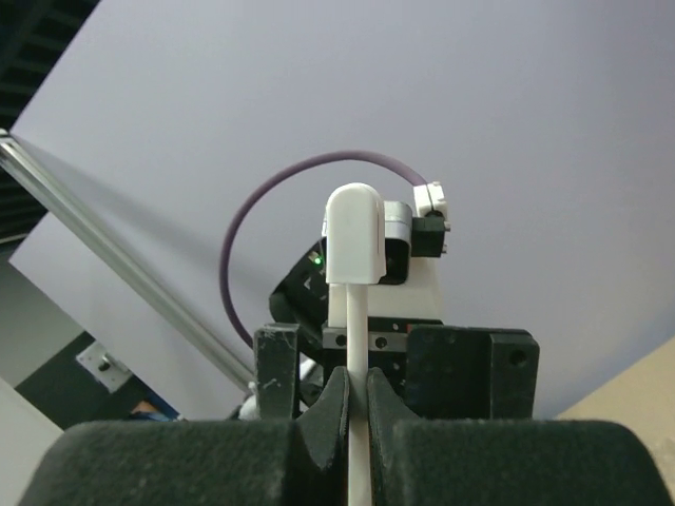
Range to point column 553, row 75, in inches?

23.4

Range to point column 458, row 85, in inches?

24.4

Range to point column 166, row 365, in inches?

39.5

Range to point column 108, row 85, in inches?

28.3

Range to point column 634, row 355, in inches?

26.6

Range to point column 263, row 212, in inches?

28.8

